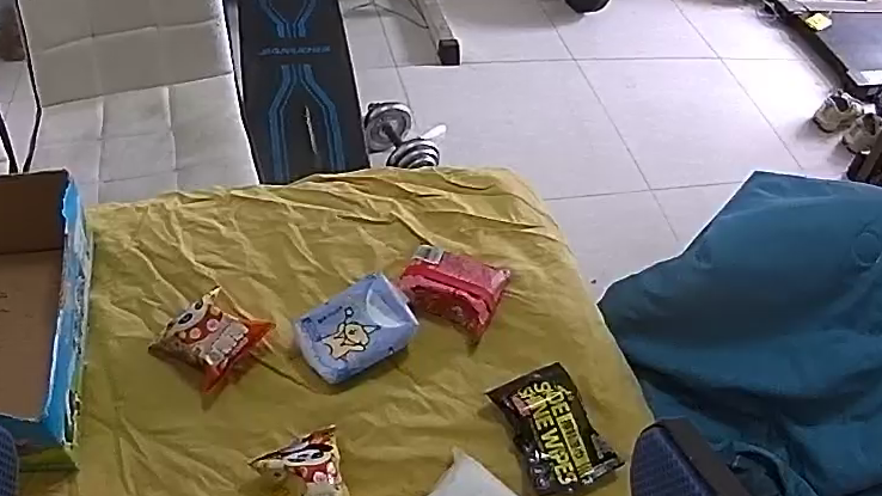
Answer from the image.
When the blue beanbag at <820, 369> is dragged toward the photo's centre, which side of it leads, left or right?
left
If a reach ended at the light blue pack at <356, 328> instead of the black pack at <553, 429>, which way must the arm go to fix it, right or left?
right
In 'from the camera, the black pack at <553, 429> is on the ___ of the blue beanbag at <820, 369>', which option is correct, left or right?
left
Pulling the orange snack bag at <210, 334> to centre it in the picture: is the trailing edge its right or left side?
left
